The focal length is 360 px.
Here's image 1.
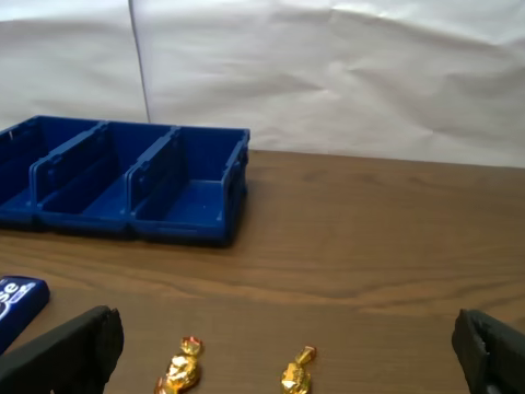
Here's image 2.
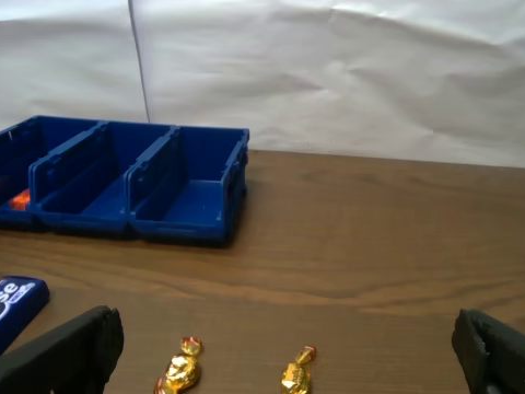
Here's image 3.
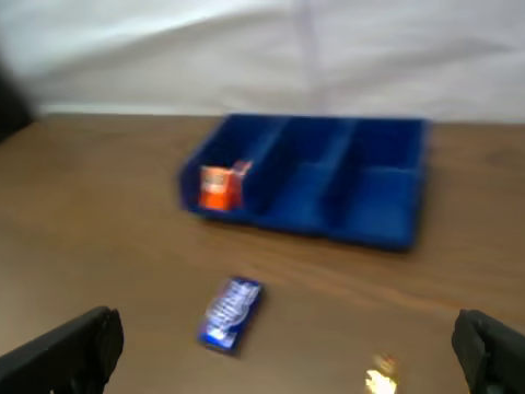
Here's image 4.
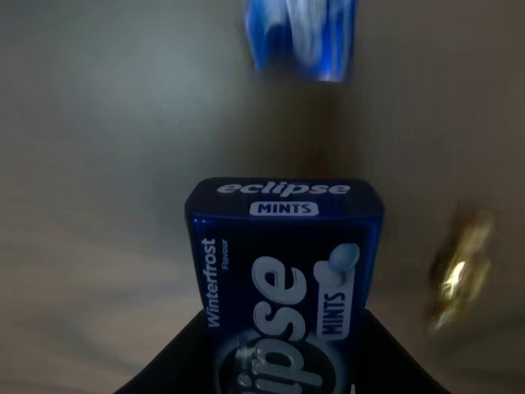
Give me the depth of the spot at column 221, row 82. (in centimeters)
14.3 cm
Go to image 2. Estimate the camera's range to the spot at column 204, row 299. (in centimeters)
32.9 cm
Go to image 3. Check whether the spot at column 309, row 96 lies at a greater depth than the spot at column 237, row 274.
yes
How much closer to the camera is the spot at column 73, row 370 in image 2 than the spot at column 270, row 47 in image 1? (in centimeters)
44.9 cm
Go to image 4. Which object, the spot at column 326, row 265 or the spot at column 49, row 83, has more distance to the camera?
the spot at column 49, row 83
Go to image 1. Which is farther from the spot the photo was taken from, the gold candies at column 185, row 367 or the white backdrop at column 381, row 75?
the white backdrop
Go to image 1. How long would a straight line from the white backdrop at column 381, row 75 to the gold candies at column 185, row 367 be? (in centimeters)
47.2 cm
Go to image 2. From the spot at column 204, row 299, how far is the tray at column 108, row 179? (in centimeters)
25.8 cm
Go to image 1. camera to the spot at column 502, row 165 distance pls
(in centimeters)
57.8 cm
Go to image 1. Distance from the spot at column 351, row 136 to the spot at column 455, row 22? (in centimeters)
21.6 cm
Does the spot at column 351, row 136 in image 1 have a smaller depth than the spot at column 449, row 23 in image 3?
no
